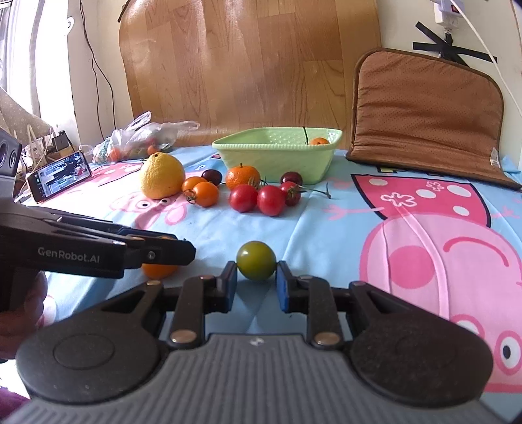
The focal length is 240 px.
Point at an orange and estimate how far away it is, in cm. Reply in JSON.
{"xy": [240, 174], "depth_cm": 28.4}
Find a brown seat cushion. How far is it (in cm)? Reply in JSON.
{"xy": [424, 112], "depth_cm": 39.2}
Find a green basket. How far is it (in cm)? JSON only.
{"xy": [280, 150], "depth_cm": 28.6}
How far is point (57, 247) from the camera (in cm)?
8.2
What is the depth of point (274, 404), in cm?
3.5
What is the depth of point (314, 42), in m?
0.423
